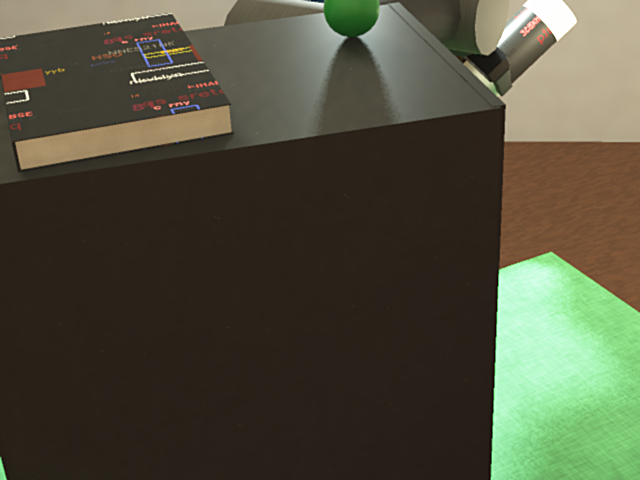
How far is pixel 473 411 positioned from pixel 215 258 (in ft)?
1.007

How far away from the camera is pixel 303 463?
97.1 cm

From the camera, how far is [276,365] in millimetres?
909

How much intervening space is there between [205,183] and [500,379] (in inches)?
29.31

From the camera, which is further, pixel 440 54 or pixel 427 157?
pixel 440 54

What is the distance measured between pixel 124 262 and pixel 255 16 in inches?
16.38

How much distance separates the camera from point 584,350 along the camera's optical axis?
148.0 cm

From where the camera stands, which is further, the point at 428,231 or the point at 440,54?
the point at 440,54

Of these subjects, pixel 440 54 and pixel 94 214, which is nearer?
pixel 94 214

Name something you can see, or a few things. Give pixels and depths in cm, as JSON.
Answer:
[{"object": "book", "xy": [107, 91], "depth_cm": 84.6}]

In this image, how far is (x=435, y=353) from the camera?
946 mm

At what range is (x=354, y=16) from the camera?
967mm

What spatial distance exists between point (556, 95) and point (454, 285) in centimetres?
330.9

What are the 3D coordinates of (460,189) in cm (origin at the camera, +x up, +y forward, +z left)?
(4.1, 86.8, -11.5)

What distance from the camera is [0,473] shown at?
132.5cm

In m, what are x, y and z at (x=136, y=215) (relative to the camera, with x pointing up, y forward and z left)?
(0.019, 0.808, 0.140)

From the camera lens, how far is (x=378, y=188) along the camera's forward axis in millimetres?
849

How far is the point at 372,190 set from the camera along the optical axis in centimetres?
84.8
